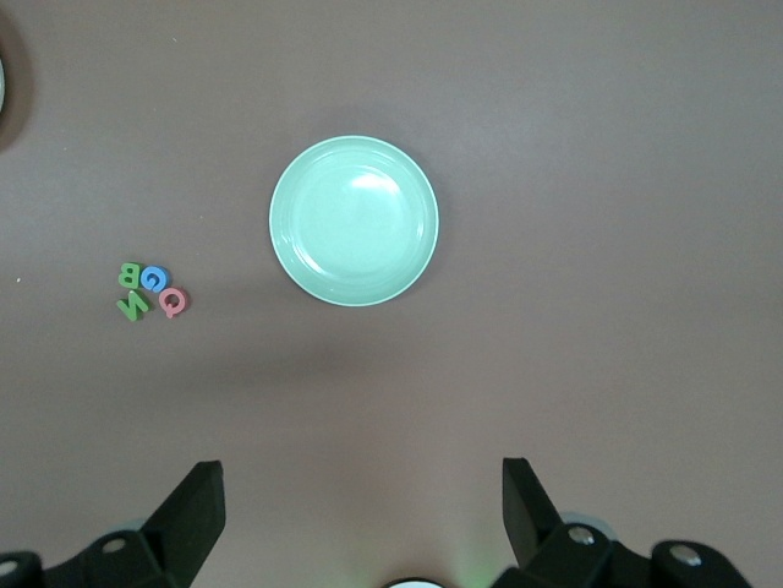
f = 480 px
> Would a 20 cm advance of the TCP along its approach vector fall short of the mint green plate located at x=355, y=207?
Yes.
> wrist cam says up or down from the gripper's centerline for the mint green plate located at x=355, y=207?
Up.
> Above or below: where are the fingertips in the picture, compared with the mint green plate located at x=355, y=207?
Below.
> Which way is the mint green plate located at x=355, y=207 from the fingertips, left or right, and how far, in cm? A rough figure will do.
Left: 3 cm.
